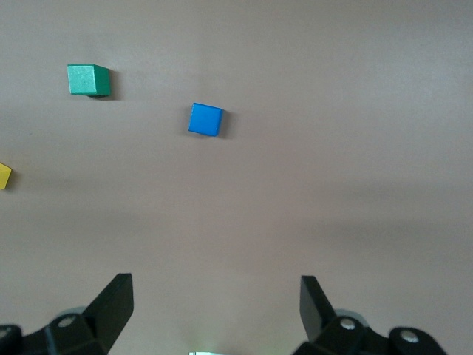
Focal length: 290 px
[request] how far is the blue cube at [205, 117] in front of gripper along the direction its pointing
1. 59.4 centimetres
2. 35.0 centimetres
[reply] 2.
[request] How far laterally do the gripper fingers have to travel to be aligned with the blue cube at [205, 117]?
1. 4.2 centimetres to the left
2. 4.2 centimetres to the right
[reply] 1.
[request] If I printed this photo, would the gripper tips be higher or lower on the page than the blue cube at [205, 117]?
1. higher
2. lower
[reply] 2.
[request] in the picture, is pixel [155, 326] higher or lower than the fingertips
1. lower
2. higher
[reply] 1.
